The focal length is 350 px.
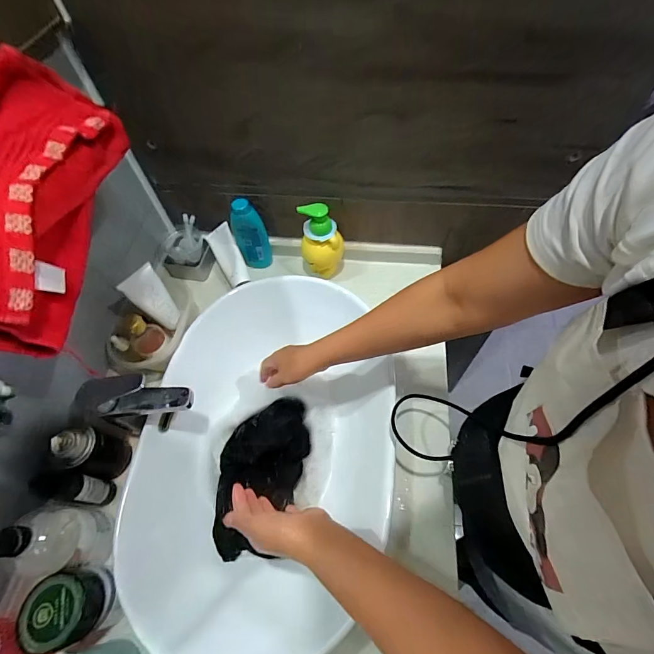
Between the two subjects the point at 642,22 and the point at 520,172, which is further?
the point at 520,172

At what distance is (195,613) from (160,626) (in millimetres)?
44

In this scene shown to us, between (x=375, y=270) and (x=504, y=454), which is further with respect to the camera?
(x=375, y=270)

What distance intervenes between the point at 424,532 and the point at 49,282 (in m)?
0.567

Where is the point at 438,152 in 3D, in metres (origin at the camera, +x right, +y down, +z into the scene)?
(0.181, -0.282, 0.572)

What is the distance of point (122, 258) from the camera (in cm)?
65.8

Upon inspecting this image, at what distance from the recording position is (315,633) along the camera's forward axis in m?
0.434

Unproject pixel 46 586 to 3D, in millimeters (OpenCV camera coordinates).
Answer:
(-327, 303, 413)

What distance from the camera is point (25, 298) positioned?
1.048 ft

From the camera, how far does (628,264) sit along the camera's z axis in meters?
0.222

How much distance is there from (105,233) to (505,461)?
709 millimetres

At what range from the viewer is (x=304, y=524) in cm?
37.4

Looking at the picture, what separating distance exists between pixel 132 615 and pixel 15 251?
443 millimetres

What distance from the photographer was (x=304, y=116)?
54.9 centimetres

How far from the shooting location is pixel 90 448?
50.1 centimetres

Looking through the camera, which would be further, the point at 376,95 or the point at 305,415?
the point at 305,415

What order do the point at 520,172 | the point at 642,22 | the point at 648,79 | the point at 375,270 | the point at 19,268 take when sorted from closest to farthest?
the point at 19,268
the point at 642,22
the point at 648,79
the point at 520,172
the point at 375,270

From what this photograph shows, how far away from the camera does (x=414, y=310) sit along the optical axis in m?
0.413

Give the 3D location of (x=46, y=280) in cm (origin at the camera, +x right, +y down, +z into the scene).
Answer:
(-27.0, -4.5, 34.2)

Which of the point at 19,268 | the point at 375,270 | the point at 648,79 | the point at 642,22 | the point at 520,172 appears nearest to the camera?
the point at 19,268

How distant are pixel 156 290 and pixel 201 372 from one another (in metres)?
0.170

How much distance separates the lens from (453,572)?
47.8cm

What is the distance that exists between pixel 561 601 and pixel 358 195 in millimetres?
611
